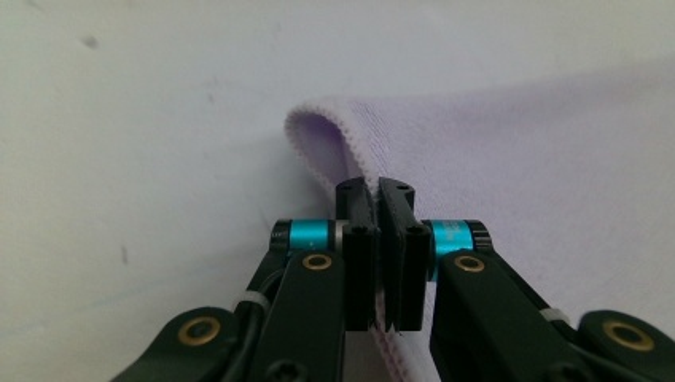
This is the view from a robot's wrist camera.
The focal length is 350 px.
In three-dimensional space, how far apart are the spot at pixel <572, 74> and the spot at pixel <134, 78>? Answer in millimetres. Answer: Just about 249 millimetres.
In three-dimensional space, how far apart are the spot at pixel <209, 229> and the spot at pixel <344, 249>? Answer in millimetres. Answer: Just about 55 millimetres.
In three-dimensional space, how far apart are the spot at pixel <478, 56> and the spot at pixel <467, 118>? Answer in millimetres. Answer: Just about 60 millimetres.
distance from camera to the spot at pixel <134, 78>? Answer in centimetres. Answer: It's about 14.2 centimetres away.
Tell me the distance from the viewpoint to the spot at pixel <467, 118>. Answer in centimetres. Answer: Maybe 17.3 centimetres.
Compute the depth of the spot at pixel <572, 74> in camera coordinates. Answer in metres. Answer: That's 0.220 metres.
